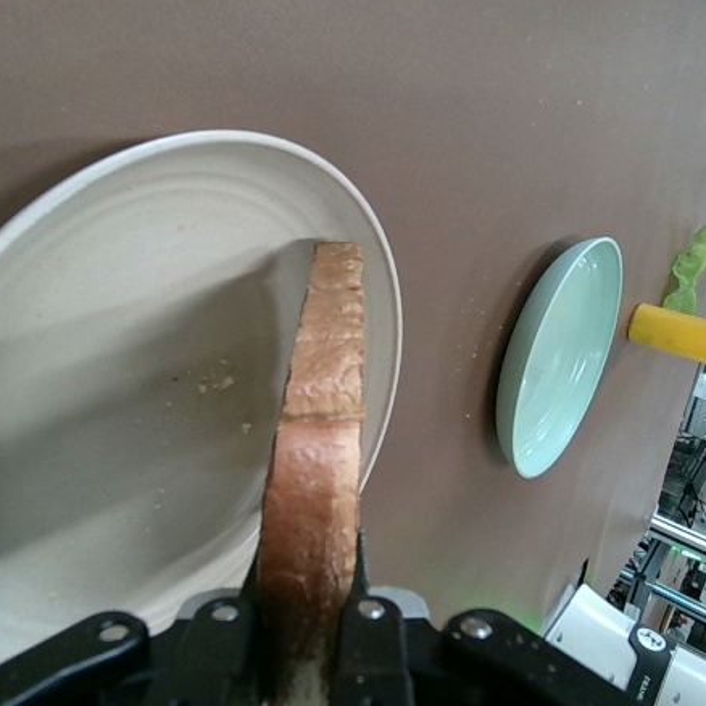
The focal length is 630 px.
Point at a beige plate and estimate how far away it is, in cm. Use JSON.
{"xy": [73, 415], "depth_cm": 18.4}
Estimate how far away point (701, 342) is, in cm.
69.6
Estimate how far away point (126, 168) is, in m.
0.161
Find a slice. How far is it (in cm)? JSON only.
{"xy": [321, 402], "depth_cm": 14.0}
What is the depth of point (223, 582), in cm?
25.5
